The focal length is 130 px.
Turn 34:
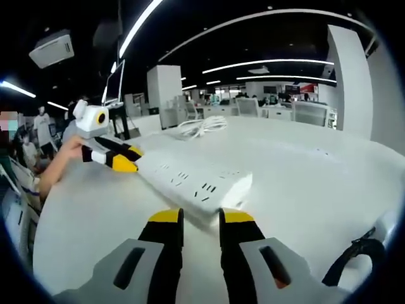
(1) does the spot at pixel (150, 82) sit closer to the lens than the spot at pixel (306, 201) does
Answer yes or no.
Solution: No.
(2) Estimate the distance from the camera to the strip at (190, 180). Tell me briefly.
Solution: Maybe 0.173 metres.
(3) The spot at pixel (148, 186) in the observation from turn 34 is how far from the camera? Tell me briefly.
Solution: The depth is 0.208 metres.
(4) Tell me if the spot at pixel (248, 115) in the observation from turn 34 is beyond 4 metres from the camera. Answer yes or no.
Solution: No.
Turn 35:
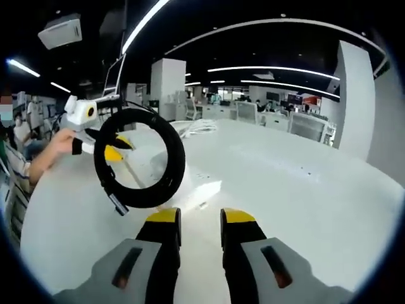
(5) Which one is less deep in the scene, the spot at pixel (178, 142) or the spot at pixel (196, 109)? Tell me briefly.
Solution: It looks like the spot at pixel (178, 142) is nearer.
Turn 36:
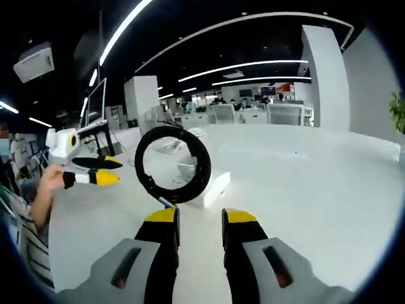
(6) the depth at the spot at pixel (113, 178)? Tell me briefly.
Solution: Looks like 0.238 metres.
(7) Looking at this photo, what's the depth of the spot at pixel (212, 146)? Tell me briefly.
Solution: Estimated at 0.507 metres.
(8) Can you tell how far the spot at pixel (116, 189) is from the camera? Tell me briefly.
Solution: 0.274 metres, roughly.
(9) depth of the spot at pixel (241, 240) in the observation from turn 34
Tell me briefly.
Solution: Around 0.065 metres.
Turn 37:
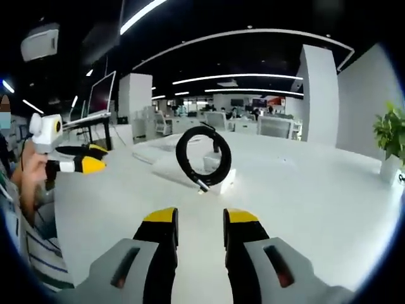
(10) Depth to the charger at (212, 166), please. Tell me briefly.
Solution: Depth: 0.249 metres.
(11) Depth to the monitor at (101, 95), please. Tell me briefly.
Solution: About 0.568 metres from the camera.
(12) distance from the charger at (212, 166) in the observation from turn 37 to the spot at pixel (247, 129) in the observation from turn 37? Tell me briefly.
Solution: roughly 2.205 metres
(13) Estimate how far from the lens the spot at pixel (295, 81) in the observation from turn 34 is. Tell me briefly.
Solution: I'd estimate 3.712 metres.
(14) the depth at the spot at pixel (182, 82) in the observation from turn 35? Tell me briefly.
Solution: Roughly 4.358 metres from the viewpoint.
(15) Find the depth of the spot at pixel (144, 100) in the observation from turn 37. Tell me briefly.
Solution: I'd say 4.204 metres.
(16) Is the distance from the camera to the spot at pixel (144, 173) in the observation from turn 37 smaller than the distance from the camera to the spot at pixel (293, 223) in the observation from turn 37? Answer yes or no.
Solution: No.
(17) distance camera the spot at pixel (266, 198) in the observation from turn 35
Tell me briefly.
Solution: Depth: 0.199 metres.
